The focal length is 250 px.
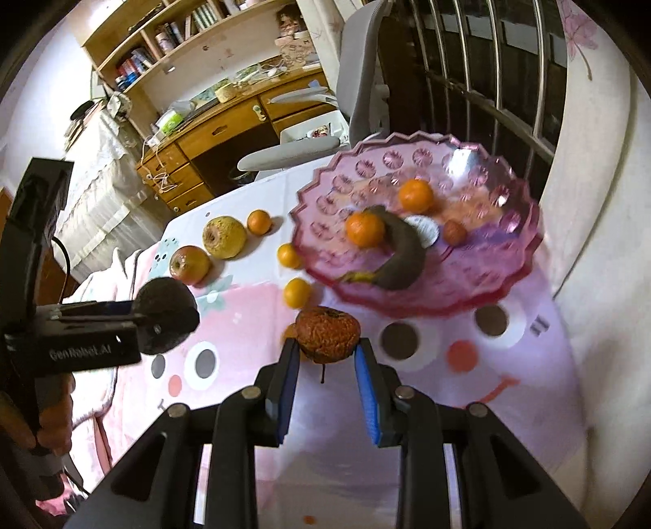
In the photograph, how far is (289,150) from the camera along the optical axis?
47.2 cm

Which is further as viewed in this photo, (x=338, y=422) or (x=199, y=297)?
(x=199, y=297)

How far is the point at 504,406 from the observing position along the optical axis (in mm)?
164

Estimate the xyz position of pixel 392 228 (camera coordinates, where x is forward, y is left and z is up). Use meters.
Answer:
(0.268, -0.073, 0.058)

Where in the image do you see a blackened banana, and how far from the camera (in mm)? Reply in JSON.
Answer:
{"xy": [401, 256], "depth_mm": 231}

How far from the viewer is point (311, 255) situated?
23.8cm

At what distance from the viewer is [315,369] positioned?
24.5 centimetres

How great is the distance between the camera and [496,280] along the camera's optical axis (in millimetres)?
171

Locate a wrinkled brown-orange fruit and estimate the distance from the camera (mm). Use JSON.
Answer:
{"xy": [328, 334], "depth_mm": 106}

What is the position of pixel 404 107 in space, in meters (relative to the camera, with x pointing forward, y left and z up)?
(0.685, -0.271, 0.602)

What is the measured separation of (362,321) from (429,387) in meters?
0.10

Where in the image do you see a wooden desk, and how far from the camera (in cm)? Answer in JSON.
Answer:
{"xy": [228, 134], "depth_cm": 99.4}

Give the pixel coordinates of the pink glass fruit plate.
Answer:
(501, 285)

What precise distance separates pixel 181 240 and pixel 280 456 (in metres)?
0.45

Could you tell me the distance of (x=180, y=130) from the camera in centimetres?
94.8

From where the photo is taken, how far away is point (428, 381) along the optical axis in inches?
8.04

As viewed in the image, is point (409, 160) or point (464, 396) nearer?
point (464, 396)

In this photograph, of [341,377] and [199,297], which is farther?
[199,297]

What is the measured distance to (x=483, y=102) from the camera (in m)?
0.33

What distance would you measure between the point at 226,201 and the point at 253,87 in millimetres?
900

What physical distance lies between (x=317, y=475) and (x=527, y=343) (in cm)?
24.6
